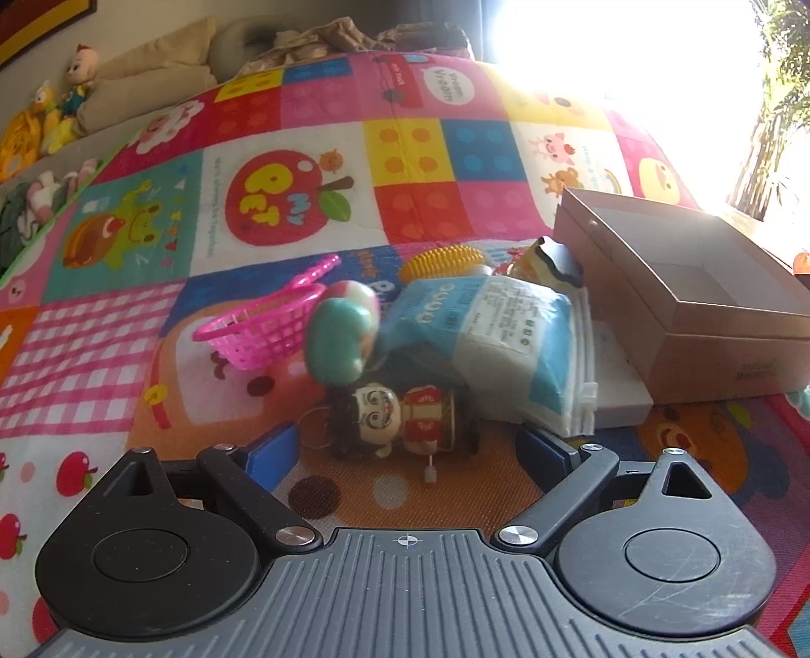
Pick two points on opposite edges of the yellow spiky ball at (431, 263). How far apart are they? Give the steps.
Physical size ≈ 6.0 cm
Endpoints: (402, 267), (485, 258)
Apparent size = √((485 − 402)² + (267 − 258)²) = 83 px
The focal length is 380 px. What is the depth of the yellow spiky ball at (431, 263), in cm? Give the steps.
Depth = focal length × physical size ÷ apparent size = 380 × 6.0 ÷ 83 = 27.5 cm
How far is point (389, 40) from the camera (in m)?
0.64
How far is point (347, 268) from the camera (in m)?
0.31
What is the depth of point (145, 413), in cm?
17.9
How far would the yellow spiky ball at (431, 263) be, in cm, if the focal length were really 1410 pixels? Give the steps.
Depth = focal length × physical size ÷ apparent size = 1410 × 6.0 ÷ 83 = 101.9 cm
